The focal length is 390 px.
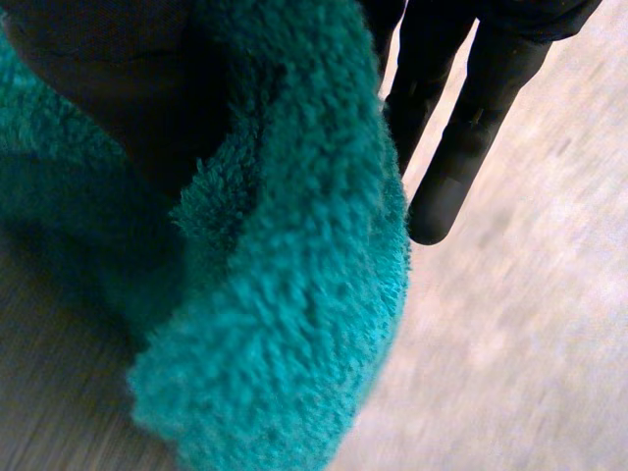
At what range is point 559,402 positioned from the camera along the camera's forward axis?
49.8 centimetres

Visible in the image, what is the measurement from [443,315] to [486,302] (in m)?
0.06

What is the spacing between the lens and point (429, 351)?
0.49 meters

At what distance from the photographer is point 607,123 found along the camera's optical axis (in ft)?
1.47

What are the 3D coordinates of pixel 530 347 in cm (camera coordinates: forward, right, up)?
(49.0, 28.1, -14.8)

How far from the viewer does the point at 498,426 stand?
506 mm

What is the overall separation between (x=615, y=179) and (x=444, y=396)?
34.0cm

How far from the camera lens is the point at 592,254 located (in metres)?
0.47

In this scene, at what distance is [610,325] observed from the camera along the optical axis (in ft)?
1.58

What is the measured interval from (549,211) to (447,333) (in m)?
0.19

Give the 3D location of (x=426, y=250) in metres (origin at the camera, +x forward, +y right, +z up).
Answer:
(0.477, 0.143, -0.023)

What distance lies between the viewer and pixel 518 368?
0.49 m

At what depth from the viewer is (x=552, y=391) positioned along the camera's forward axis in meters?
0.50

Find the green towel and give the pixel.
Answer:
(275,293)

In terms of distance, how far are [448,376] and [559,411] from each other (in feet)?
0.50
